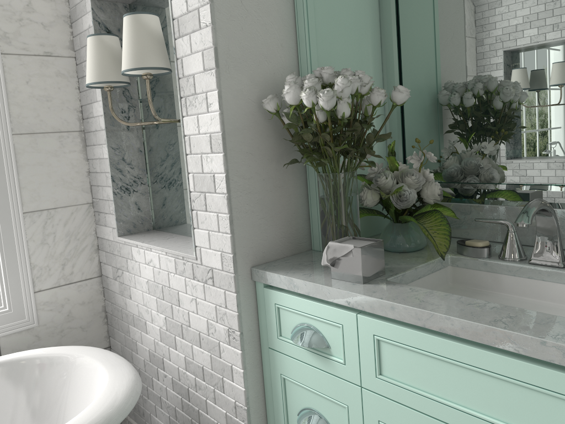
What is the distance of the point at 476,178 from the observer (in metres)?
1.78

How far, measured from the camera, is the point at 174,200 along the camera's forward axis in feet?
7.33

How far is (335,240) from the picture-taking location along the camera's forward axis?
147 cm

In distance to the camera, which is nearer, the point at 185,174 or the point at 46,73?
the point at 185,174

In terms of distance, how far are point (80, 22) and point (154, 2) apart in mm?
434

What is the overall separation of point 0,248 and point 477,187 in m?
2.06

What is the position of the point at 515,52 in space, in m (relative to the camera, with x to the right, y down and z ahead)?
(0.77, -0.46, 1.62)

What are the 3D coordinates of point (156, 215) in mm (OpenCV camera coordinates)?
(-617, 118, 2392)

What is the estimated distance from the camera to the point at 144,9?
7.25ft

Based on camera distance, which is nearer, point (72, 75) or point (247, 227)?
point (247, 227)

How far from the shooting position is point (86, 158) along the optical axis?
97.5 inches

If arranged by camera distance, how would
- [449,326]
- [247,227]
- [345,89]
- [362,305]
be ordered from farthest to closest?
[247,227], [345,89], [362,305], [449,326]

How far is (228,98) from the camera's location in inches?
62.3

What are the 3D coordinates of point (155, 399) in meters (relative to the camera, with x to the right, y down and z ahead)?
(-0.58, 0.95, 2.23)

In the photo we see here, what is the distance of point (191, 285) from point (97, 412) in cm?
52

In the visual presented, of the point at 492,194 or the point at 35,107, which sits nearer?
the point at 492,194

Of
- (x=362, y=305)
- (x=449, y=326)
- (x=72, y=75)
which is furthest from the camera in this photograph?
(x=72, y=75)

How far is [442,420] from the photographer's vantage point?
117cm

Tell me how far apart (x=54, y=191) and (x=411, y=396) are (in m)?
1.91

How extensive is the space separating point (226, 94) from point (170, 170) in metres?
0.76

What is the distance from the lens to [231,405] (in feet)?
5.71

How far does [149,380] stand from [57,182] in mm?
1047

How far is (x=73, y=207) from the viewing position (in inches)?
96.1
